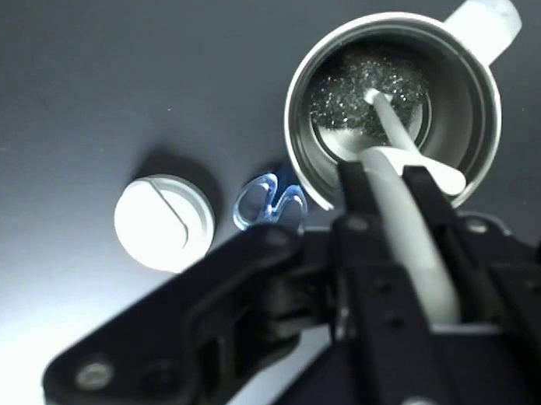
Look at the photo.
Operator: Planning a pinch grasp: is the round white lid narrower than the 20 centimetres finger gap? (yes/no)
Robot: yes
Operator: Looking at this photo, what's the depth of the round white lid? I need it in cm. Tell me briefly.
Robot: Roughly 48.8 centimetres.
